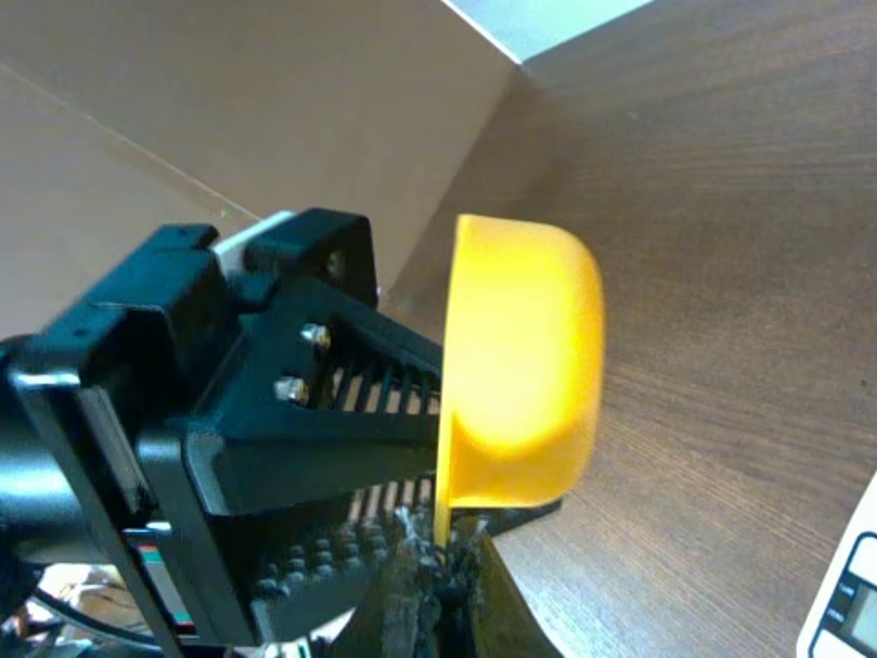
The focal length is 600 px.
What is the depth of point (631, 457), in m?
0.364
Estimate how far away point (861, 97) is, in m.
0.352
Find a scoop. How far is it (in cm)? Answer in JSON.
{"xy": [521, 368], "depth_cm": 9.6}
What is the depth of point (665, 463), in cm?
34.0
